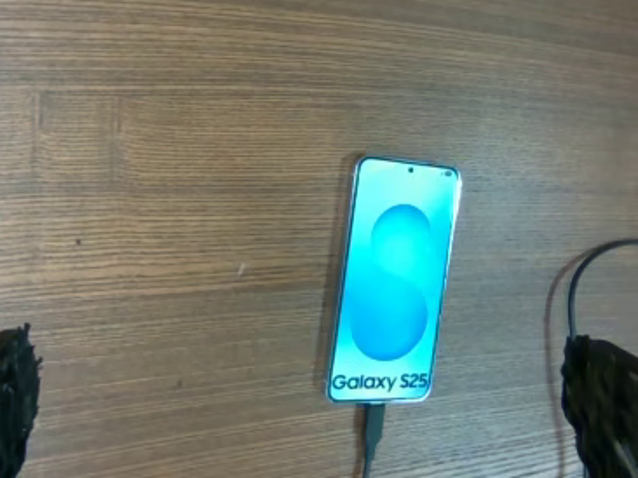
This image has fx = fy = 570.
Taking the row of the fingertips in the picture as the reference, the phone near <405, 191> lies above it.
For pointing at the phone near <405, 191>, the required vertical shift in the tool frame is down.
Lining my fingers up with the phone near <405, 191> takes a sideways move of 5.6 cm to the right.
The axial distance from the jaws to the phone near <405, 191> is 22.4 cm.
